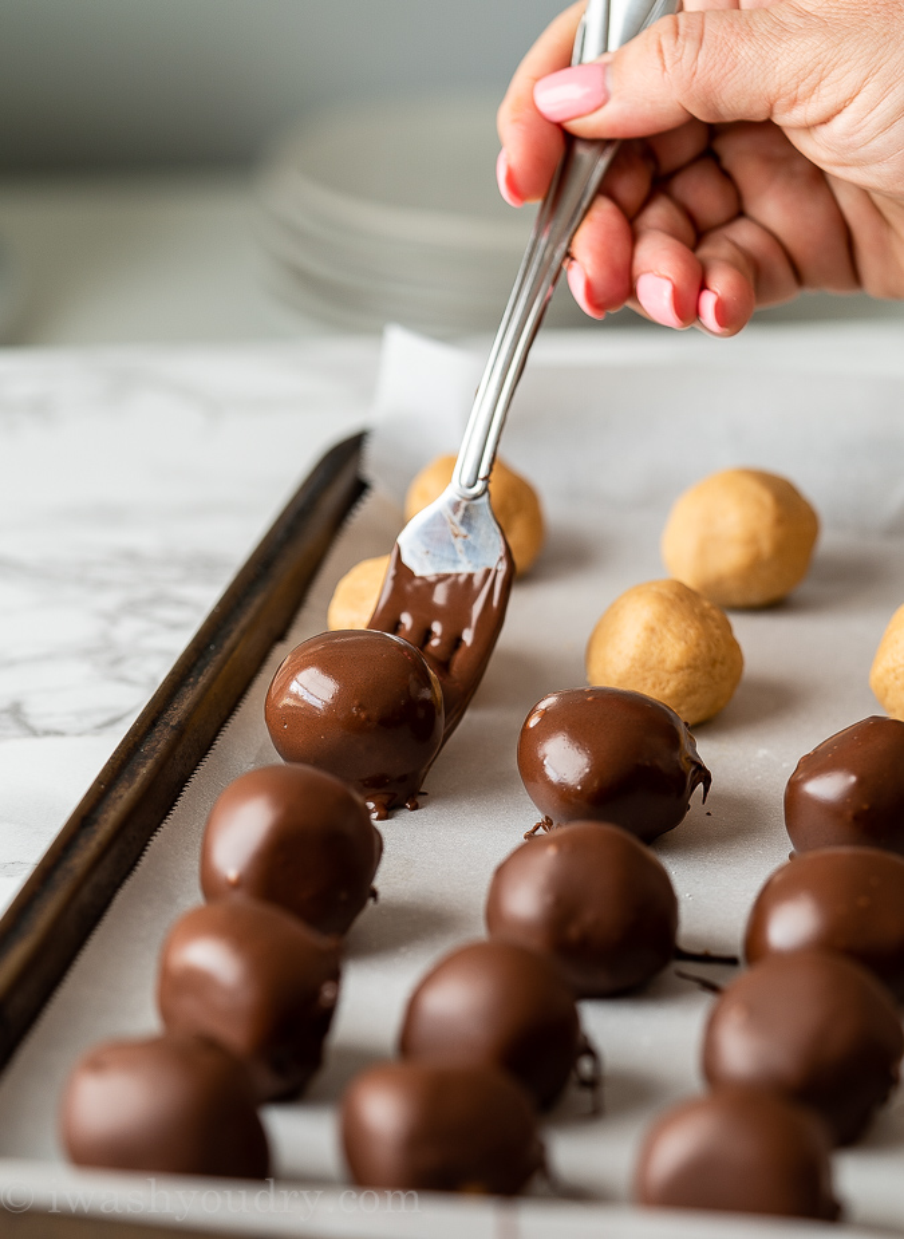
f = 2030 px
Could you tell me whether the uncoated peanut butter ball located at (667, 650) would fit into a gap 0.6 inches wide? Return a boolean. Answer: False
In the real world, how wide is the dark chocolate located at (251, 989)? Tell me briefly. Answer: Something like 1.1 inches.
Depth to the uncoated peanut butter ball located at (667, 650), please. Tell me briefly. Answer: Roughly 15.2 inches from the viewpoint.
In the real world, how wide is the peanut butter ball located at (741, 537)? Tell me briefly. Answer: It measures about 1.1 inches.
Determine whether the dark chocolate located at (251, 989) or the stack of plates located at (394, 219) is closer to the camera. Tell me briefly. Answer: The dark chocolate is nearer the lens.
